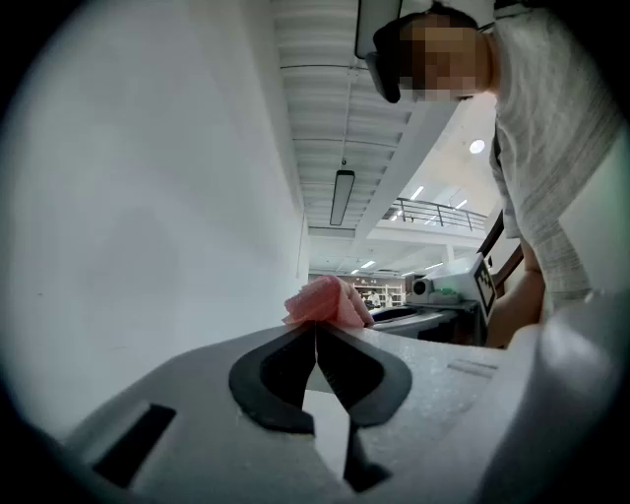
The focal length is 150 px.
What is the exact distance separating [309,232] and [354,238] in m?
1.115

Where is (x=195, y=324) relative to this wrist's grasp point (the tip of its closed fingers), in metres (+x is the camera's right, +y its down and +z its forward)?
(-0.363, 0.166, 0.231)

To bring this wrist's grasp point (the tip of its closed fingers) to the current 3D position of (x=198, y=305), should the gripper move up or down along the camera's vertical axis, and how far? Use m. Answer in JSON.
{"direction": "down", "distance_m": 0.113}

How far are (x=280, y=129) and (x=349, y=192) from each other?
953 millimetres

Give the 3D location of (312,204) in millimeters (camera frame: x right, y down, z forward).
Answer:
(-57, -813, 2552)

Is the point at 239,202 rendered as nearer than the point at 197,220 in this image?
No

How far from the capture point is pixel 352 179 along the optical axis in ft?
4.484

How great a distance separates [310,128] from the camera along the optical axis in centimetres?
121.3

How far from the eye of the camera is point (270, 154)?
0.833 meters

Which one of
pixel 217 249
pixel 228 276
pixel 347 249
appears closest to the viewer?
pixel 217 249

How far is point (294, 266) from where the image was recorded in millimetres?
2045

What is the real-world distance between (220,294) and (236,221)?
29.6cm

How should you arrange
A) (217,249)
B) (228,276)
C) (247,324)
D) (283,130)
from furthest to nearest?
(283,130) > (247,324) > (228,276) > (217,249)

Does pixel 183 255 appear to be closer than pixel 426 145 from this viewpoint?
Yes

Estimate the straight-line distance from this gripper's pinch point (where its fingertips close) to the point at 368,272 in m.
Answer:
5.374

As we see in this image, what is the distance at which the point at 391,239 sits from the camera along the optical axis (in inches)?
131.48

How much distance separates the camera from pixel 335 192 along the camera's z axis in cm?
160.3

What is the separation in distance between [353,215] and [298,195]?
4.081 ft

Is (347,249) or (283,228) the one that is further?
(347,249)

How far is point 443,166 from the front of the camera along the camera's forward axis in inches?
104.66

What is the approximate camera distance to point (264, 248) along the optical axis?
921mm

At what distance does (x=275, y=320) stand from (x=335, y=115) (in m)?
1.902

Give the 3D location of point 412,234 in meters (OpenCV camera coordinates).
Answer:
(2.457, -0.393, 3.367)

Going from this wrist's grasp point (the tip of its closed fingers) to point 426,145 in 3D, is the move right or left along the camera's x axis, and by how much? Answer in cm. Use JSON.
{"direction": "right", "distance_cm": 103.5}

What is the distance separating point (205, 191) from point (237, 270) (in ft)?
1.164

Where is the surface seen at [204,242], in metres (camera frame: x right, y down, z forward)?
(-0.338, -0.023, 0.390)

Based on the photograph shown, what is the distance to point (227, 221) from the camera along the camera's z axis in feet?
1.660
